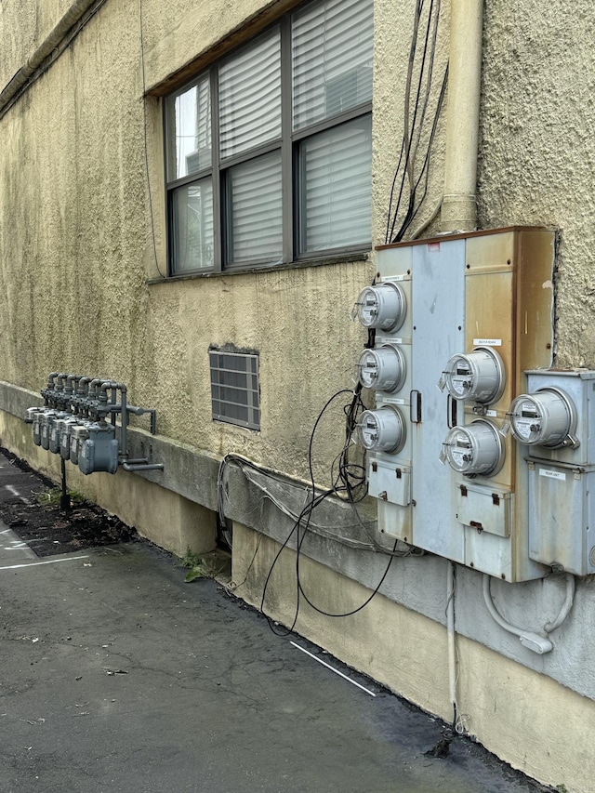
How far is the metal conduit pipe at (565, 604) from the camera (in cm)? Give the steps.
Opposite edges: (572, 575), (547, 635)
Physical span ~ 25.9 cm
Span in the image = sqrt((572 - 547)**2 + (635 - 575)**2) = 65 px
Focal length ~ 810 px
Depth = focal length * physical span / span in the image = 810 * 25.9 / 65 = 322.8 cm
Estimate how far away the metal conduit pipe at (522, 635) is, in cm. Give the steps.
Opposite edges: (482, 579), (551, 651)
Physical span ~ 41.8 cm
Span in the image = sqrt((551 - 482)**2 + (651 - 579)**2) = 100 px
Depth = focal length * physical span / span in the image = 810 * 41.8 / 100 = 338.6 cm
